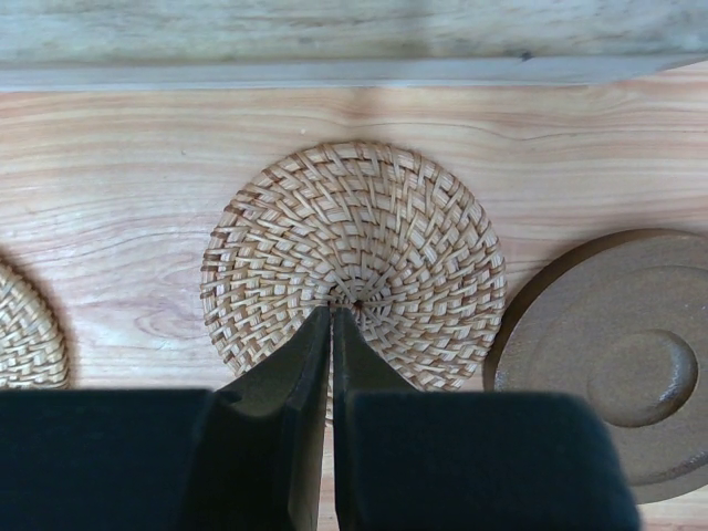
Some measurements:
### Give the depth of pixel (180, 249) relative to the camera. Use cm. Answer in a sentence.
From the lens, pixel (180, 249) is about 14.9 cm away.

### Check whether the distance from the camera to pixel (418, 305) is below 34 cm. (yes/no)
yes

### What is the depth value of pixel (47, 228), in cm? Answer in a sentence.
The range from the camera to pixel (47, 228) is 14.9 cm.

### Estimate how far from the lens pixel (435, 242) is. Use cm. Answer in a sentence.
Pixel (435, 242) appears at a camera distance of 14.7 cm.

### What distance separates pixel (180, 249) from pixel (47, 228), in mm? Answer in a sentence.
The segment joining pixel (180, 249) and pixel (47, 228) has a length of 48 mm.

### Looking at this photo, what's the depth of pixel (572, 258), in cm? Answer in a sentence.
From the lens, pixel (572, 258) is about 14.9 cm away.

